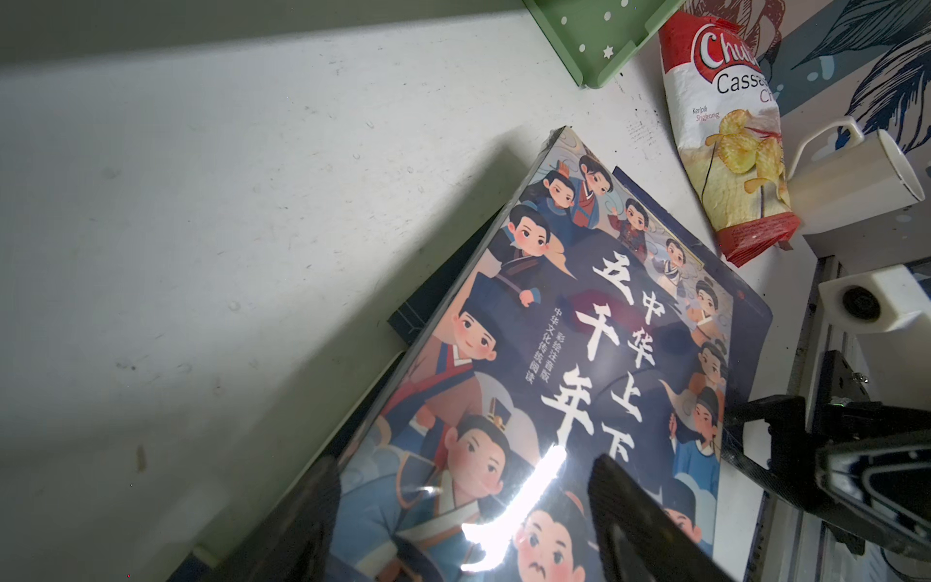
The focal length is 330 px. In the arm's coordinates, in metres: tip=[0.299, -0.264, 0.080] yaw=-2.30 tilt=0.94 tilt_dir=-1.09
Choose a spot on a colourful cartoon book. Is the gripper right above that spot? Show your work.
Colourful cartoon book: at (586, 348)
Spot straight below the gripper: (428, 465)
Error right in the picture ≈ 0.081 m
Error up in the picture ≈ 0.044 m
Picture right, in the arm's axes = (cos(yaw), sin(yaw)) = (cos(-2.30), sin(-2.30)) = (-0.666, -0.746)
Picture up, in the arm's axes = (-sin(yaw), cos(yaw)) = (0.746, -0.666)
Move = error right × picture right + error up × picture up = 0.081 × (-0.666, -0.746) + 0.044 × (0.746, -0.666) = (-0.021, -0.090) m
New position = tip + move = (0.299, -0.264) + (-0.021, -0.090) = (0.278, -0.354) m
Length of the move = √((-0.021)² + (-0.090)²) = 0.092 m
Lined up (within 0.02 m)? 0.092 ≥ 0.02, so no
